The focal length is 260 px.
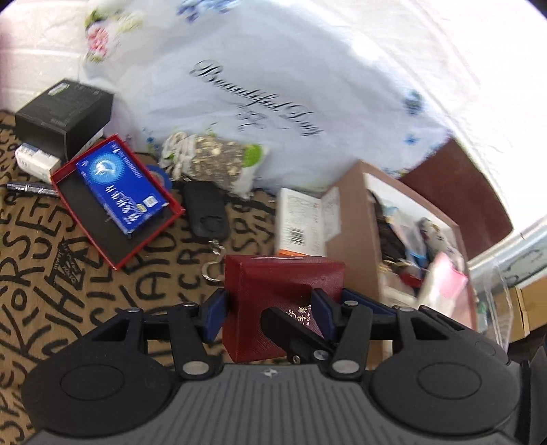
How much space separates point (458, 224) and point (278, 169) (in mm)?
418

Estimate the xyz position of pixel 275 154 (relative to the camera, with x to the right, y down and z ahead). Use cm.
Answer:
(0.8, -10.4, 33.4)

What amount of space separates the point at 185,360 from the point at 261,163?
0.951ft

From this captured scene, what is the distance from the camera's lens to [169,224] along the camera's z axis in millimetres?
279

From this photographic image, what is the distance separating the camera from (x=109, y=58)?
0.200 meters

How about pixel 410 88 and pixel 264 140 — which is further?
pixel 264 140

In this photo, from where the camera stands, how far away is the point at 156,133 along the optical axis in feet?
0.991

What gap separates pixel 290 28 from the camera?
187 millimetres

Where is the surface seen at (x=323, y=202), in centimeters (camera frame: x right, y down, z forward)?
(8.4, -4.6, 38.7)

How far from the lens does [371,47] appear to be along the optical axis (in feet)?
0.679

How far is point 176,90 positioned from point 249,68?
0.090 meters

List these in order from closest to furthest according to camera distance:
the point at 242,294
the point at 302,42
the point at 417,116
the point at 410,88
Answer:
the point at 242,294 → the point at 302,42 → the point at 410,88 → the point at 417,116

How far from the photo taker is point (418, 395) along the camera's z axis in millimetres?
43

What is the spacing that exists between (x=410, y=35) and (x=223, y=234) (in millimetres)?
330

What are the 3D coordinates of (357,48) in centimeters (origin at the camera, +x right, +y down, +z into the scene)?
(9.1, -18.9, 20.0)

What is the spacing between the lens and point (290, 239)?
331 mm

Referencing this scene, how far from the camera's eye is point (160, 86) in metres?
0.244

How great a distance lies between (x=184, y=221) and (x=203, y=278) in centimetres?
7.3

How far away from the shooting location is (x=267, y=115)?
28.3 cm

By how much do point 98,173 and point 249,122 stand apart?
18.8 cm

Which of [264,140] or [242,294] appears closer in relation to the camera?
[242,294]

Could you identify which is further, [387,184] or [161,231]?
[387,184]

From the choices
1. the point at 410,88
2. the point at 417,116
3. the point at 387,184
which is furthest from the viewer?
the point at 387,184
